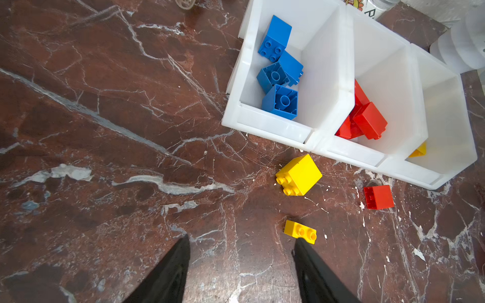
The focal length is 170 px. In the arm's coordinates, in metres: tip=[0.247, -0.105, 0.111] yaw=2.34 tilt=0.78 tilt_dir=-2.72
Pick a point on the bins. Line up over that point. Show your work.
Bins: at (273, 125)
Where the gripper would land: (210, 223)
Gap right in the image ≈ 0.062 m
Gap up in the image ≈ 0.100 m
Image right, in the arm's axes = (cos(yaw), sin(yaw)) = (cos(2.34), sin(2.34)) = (-0.696, 0.718)
Image up, in the arm's axes = (-sin(yaw), cos(yaw)) = (-0.718, -0.696)
Move = gap right × image right + gap up × image up = 0.062 × (-0.696, 0.718) + 0.100 × (-0.718, -0.696) = (-0.115, -0.025) m
Target = tip + move = (0.247, -0.105) + (-0.115, -0.025) = (0.132, -0.130) m
Length of the move = √((-0.115)² + (-0.025)²) = 0.118 m
Lined up before moving (within 0.02 m)? 0.118 ≥ 0.02, so no
